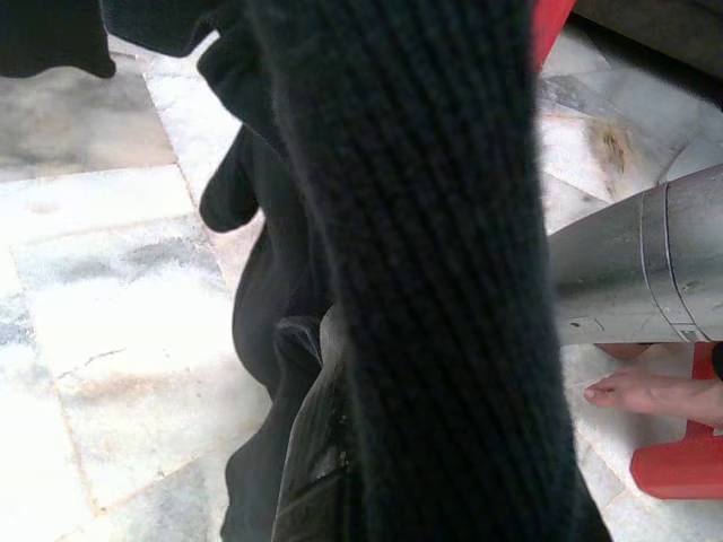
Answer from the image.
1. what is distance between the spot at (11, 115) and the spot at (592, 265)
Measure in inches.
40.2 inches
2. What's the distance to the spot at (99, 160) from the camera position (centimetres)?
83.7 centimetres
